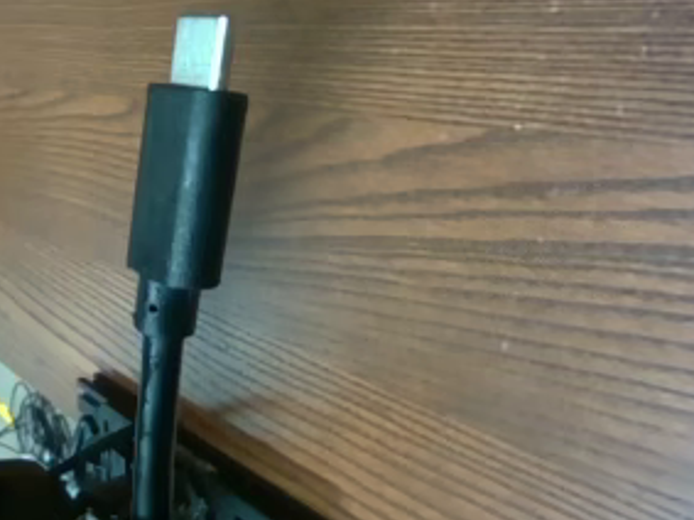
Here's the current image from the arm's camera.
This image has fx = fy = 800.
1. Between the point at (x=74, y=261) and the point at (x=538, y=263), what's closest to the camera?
point at (x=538, y=263)
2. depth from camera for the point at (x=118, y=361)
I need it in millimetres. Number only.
552
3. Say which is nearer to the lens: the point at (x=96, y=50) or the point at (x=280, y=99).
point at (x=280, y=99)
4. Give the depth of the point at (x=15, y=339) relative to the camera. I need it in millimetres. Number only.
689
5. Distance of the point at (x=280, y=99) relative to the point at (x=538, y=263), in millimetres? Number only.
152
